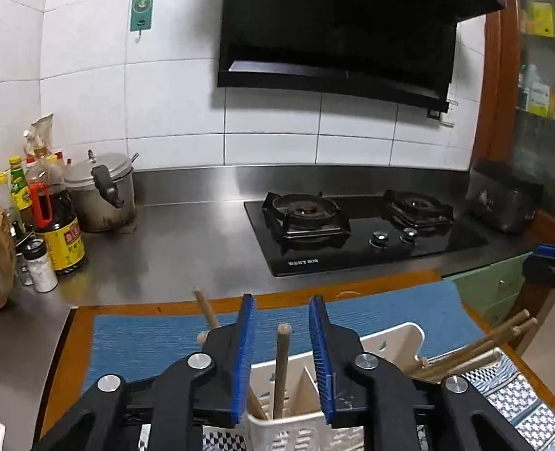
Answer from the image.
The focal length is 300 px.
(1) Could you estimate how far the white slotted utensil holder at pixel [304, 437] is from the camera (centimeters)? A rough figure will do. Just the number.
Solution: 22
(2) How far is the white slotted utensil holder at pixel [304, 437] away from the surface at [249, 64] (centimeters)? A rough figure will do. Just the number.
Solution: 92
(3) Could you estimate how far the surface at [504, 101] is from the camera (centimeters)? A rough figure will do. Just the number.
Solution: 101
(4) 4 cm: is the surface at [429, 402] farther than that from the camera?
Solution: Yes
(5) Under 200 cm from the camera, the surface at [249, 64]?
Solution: Yes
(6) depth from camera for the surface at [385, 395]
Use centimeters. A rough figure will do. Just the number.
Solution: 6
